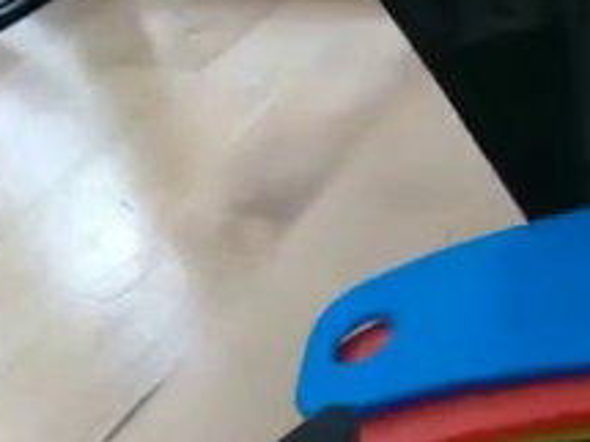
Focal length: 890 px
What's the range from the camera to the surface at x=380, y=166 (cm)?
29.4 cm
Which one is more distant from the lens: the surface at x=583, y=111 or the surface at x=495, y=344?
The surface at x=583, y=111
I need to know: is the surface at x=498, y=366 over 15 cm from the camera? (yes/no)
No
